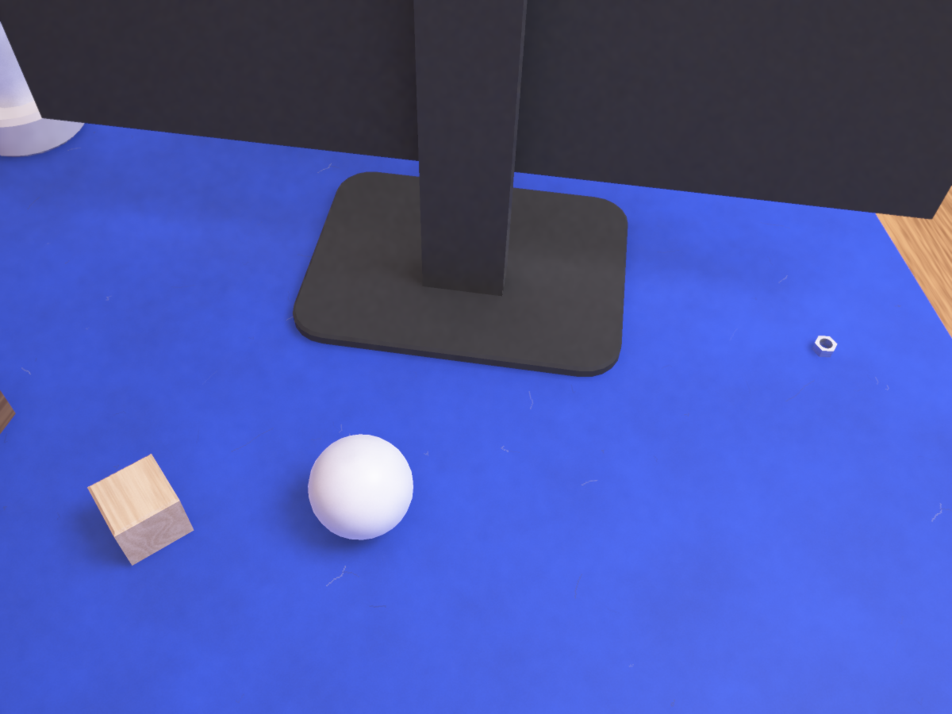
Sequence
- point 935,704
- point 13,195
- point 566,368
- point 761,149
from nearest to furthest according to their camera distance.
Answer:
point 935,704 → point 761,149 → point 566,368 → point 13,195

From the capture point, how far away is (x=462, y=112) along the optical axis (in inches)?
18.96

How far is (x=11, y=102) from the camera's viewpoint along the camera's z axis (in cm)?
66.6

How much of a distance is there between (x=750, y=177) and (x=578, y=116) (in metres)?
0.11

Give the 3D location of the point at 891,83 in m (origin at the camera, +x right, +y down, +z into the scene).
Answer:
(0.220, -0.145, 0.460)

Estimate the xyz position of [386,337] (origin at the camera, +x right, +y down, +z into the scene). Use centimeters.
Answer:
(-5.8, -1.3, 56.6)

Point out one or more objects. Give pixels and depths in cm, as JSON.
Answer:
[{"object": "monitor", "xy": [504, 113], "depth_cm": 47.8}, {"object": "ball", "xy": [360, 487], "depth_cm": 44.6}]

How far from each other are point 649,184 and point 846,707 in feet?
1.01

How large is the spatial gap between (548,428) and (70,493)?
28.2 centimetres

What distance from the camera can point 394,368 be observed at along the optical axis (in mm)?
562

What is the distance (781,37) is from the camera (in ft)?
1.48

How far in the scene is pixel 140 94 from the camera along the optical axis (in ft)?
1.76

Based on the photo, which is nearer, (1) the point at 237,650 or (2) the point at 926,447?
(1) the point at 237,650

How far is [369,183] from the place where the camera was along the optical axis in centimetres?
66.1

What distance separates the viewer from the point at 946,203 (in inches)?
65.74

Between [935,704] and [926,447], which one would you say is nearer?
[935,704]

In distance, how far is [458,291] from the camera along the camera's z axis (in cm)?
59.3

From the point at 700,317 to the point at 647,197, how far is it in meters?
0.12
